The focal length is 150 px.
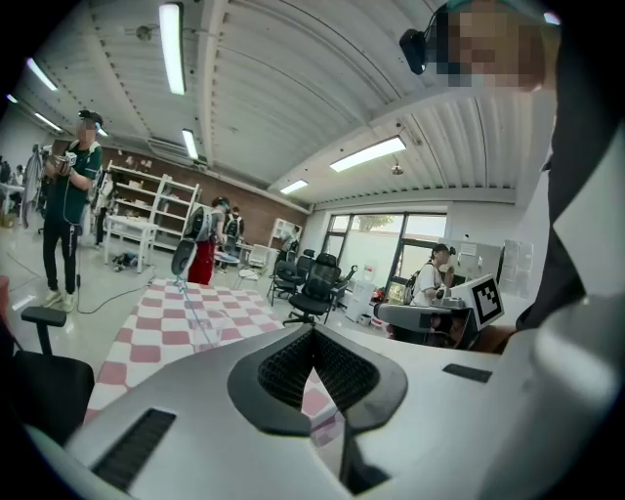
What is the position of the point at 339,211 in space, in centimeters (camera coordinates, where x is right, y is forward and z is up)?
(84.9, 443.0, 123.5)

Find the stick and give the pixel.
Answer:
[192, 310]

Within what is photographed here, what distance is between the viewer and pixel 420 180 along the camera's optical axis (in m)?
2.178

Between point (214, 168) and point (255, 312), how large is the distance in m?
4.972

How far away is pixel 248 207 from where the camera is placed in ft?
14.882

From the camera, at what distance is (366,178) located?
2792mm

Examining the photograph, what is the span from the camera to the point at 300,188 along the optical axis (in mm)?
4320

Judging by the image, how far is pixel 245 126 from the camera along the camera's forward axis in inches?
79.36

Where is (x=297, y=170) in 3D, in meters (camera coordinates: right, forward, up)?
(-0.308, 2.904, 1.725)

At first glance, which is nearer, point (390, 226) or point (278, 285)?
point (278, 285)

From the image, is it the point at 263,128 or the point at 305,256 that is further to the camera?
the point at 305,256

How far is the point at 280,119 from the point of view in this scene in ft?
5.824

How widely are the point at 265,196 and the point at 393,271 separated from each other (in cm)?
444.2

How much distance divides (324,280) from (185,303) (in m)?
1.935

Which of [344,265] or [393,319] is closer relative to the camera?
[393,319]

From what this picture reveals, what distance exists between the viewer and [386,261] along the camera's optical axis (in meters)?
3.169

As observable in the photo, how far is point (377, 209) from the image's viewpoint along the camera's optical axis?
3.367 metres

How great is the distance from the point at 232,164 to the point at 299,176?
2041 mm
